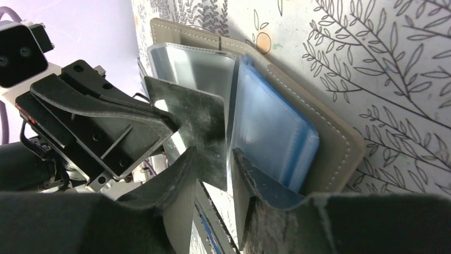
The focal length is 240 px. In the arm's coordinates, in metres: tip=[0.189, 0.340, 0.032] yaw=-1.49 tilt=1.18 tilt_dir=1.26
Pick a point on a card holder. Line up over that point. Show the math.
Card holder: at (341, 151)
Where the gripper would land: (220, 149)
Error right in the picture ≈ 0.064 m
Error up in the picture ≈ 0.037 m
Picture right, in the arm's axes = (cos(yaw), sin(yaw)) = (cos(-1.49), sin(-1.49)) = (0.081, -0.997)
Picture up, in the arm's axes = (-sin(yaw), cos(yaw)) = (0.997, 0.081)
Move = error right * picture right + error up * picture up = 0.064 * (0.081, -0.997) + 0.037 * (0.997, 0.081) = (0.042, -0.061) m
Goal = tip + move = (0.189, 0.340) + (0.042, -0.061) = (0.231, 0.279) m
Length of the move = sqrt(0.042^2 + (-0.061)^2) = 0.074 m
Lined up before moving (within 0.02 m)? 0.074 >= 0.02, so no
